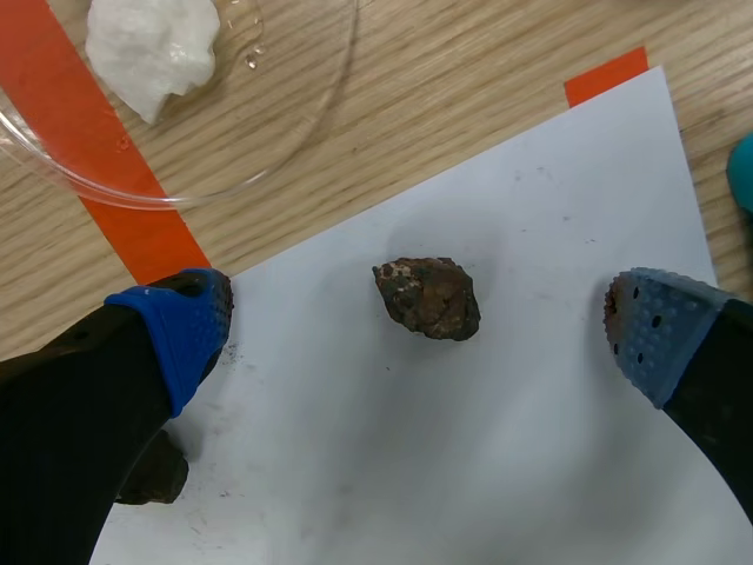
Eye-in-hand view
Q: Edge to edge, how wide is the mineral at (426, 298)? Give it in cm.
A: Approximately 2.1 cm
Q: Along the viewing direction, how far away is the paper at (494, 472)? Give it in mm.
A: Approximately 141 mm
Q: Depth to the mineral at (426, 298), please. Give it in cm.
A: Approximately 10.3 cm
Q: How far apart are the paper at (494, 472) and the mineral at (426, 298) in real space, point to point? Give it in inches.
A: Approximately 2.8 in
